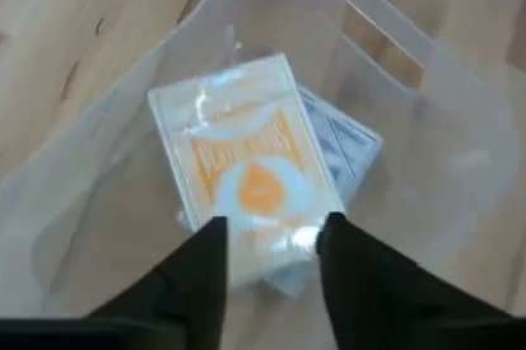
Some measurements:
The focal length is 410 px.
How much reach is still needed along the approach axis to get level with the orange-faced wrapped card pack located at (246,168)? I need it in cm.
7 cm in the pointing direction.
